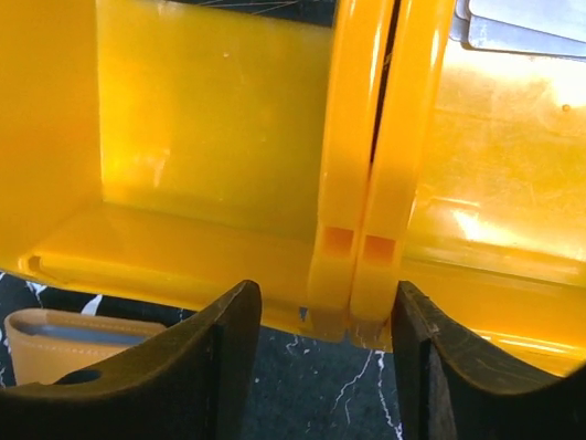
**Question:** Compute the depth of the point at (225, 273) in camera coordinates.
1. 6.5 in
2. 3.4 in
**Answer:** 1

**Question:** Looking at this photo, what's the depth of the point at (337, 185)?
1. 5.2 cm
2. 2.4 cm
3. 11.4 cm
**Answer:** 3

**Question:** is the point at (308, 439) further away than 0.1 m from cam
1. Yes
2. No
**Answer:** 1

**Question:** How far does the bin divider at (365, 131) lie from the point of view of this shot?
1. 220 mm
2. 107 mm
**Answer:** 2

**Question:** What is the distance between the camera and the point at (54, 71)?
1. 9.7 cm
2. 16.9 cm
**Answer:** 2

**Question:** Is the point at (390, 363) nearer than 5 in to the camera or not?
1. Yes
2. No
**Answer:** 2

